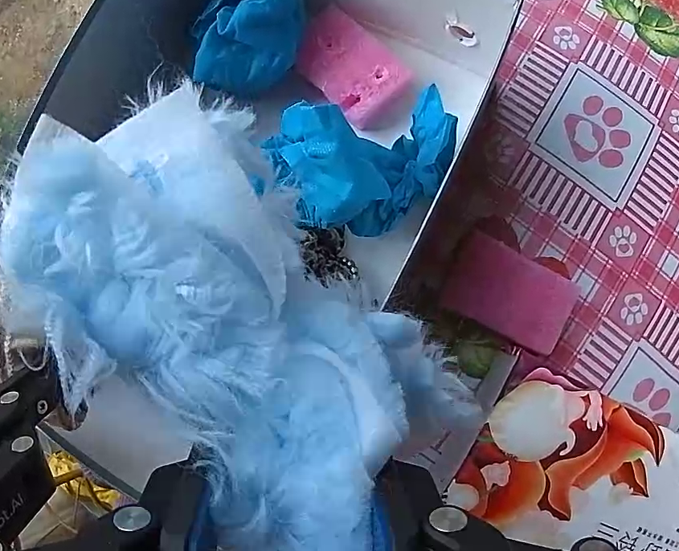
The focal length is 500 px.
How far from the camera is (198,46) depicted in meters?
0.262

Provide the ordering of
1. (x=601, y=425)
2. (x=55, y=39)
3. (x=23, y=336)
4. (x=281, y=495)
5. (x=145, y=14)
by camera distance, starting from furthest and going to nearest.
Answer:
(x=55, y=39) → (x=145, y=14) → (x=601, y=425) → (x=23, y=336) → (x=281, y=495)

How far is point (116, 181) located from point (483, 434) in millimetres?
186

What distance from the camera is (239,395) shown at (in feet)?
0.291

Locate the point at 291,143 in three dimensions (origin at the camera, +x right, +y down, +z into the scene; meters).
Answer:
(-0.022, -0.064, 0.232)

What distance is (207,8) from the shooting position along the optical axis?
25.6 centimetres

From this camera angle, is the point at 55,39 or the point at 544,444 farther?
the point at 55,39

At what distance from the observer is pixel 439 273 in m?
0.277

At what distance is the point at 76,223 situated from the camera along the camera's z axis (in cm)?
8.3

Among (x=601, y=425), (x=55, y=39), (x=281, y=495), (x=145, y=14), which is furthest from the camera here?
(x=55, y=39)

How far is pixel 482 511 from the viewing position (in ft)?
0.669

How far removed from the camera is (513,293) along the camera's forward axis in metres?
0.253

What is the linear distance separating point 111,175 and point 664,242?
299 mm

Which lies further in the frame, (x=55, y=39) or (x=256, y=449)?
(x=55, y=39)

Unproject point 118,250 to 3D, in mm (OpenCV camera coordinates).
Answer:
(-41, -5, 86)

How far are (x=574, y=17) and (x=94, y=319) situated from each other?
1.087 feet

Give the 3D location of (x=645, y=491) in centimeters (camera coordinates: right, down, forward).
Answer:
(15.3, 10.2, 19.3)

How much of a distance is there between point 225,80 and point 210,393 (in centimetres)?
20.9

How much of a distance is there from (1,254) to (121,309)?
0.094 feet

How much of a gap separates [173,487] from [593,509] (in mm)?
204

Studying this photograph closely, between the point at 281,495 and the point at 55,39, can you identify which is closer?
the point at 281,495

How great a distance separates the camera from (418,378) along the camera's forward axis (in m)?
0.097

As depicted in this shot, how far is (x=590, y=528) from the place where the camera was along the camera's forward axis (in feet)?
0.640
